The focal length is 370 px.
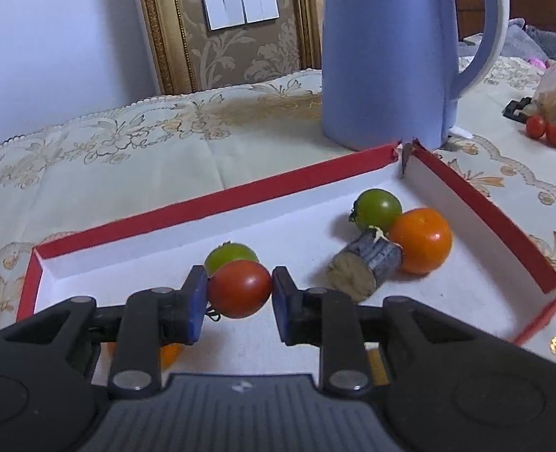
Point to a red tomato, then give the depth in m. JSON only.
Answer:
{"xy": [239, 289], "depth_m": 0.135}

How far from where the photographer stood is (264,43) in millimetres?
791

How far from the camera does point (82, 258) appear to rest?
0.249 meters

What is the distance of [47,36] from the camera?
0.621 metres

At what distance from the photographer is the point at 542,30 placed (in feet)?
3.636

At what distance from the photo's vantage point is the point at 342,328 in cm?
8.5

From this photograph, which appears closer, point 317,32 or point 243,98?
point 243,98

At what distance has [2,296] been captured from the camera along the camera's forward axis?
0.776 feet

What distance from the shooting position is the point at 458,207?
257 millimetres

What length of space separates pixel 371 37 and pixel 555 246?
0.779ft

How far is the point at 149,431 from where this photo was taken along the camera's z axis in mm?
51

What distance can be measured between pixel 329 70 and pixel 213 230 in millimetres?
202

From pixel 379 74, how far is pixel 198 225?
20.7 cm

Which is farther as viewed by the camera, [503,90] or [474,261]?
[503,90]

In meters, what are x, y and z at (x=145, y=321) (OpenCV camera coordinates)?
(-0.031, 0.024, 0.084)

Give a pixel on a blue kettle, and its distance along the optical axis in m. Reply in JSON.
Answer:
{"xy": [390, 34], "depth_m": 0.281}

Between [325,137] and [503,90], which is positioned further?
[503,90]

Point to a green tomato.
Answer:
(230, 254)

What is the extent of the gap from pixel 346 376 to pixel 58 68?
87.7 cm

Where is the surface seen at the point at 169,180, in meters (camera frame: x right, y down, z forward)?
(-0.106, -0.044, 0.349)
